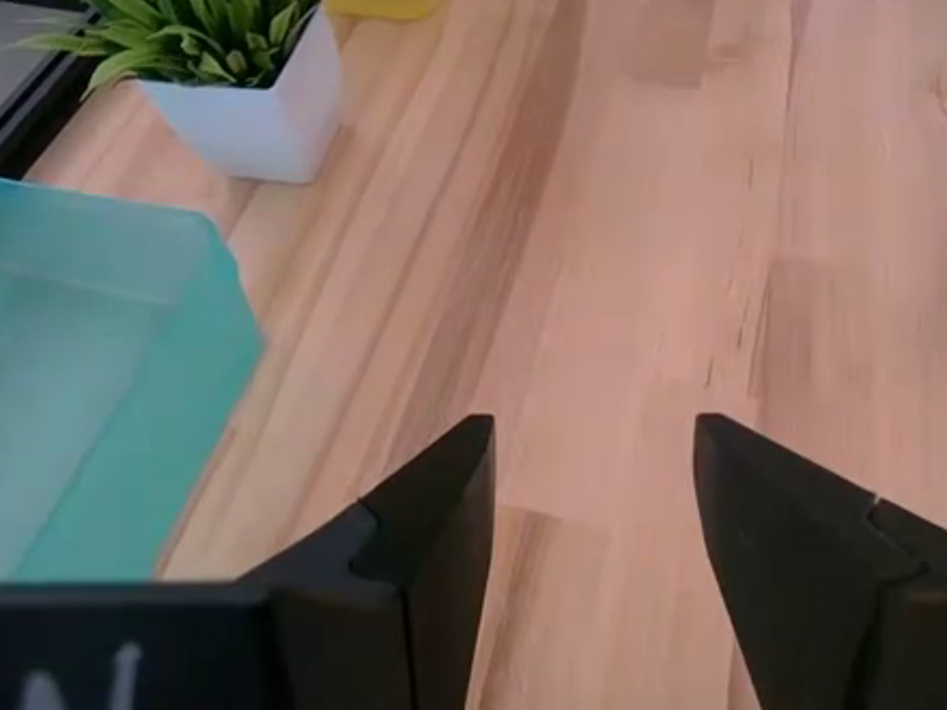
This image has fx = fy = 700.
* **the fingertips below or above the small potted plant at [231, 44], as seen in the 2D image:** below
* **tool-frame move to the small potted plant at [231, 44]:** left by 135 millimetres / up by 69 millimetres / forward by 209 millimetres
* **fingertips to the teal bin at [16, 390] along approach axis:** 175 millimetres
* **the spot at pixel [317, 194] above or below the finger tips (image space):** above
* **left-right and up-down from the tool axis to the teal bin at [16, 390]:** left by 236 millimetres / down by 71 millimetres
